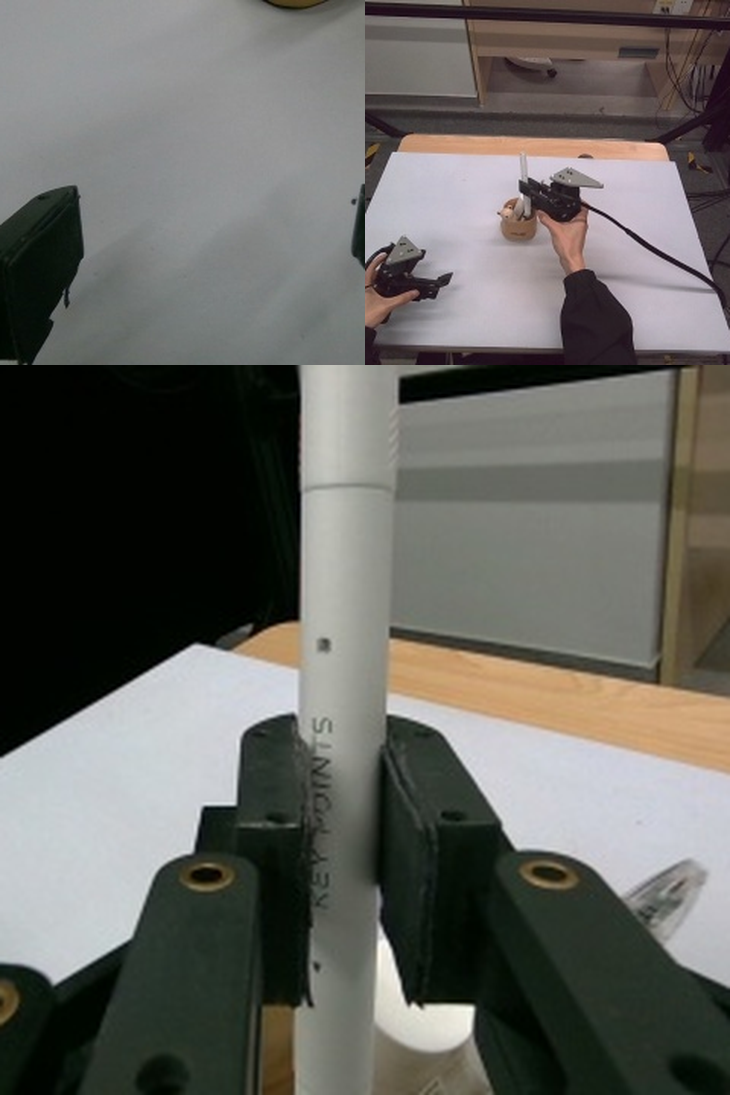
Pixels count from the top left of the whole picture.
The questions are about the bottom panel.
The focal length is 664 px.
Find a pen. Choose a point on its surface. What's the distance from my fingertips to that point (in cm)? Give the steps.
Where the fingertips would meet: pixel (330, 767), depth ~ 11.2 cm
Pen: pixel (345, 652), depth ~ 8.9 cm
Ahead = object depth - fingertip depth = 8.9 - 11.2 = -2.3 cm
Right of the fingertips ~ 0.0 cm
Down from the fingertips ~ -1.7 cm
Distance = sqrt(ahead**2 + right**2 + down**2) = sqrt((-2.3)**2 + 0.0**2 + (-1.7)**2) = 2.9 cm
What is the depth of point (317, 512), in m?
0.087
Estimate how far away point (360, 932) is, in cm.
9.5
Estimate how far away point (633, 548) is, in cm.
124.2
